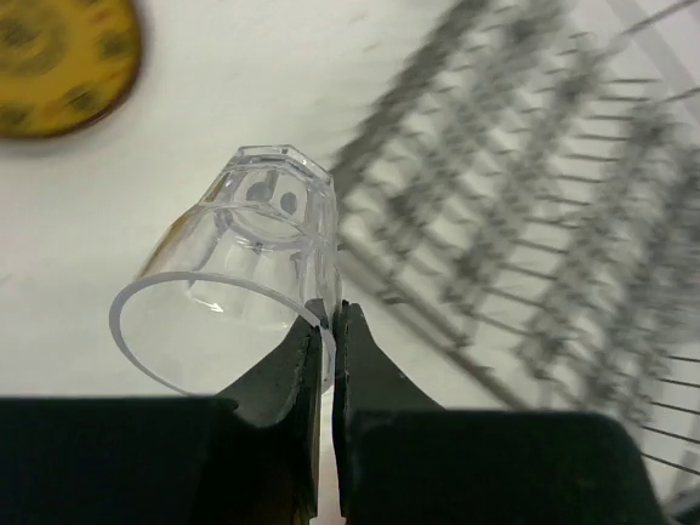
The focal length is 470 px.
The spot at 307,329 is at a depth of 0.134m.
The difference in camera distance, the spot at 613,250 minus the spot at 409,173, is 0.096m.
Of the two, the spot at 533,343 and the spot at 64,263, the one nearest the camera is the spot at 64,263.
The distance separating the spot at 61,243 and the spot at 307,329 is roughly 0.246m.
